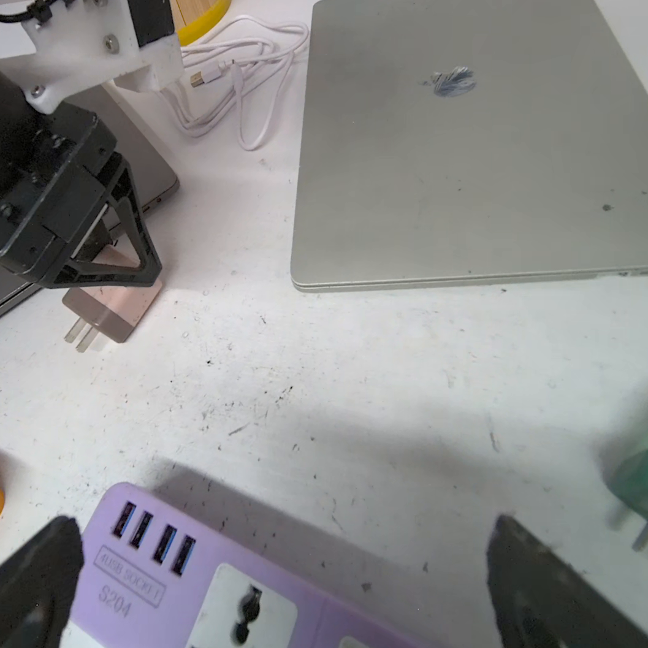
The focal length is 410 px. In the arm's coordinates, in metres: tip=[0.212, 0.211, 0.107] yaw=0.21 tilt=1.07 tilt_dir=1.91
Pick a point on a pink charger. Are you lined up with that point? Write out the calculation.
Pink charger: pixel (113, 311)
Going straight down, the gripper lands at: (328, 567)
Offset right in the image ≈ -0.119 m
Offset up in the image ≈ 0.122 m
Image right, in the arm's axes = (cos(yaw), sin(yaw)) = (cos(0.21), sin(0.21)) = (0.978, 0.208)
Image up, in the arm's axes = (-sin(yaw), cos(yaw)) = (-0.208, 0.978)
Move = offset right × image right + offset up × image up = -0.119 × (0.978, 0.208) + 0.122 × (-0.208, 0.978) = (-0.142, 0.095) m
New position = tip + move = (0.212, 0.211) + (-0.142, 0.095) = (0.070, 0.306) m
Length of the move = √((-0.142)² + 0.095²) = 0.171 m
Lined up (within 0.02 m)? 0.171 ≥ 0.02, so no
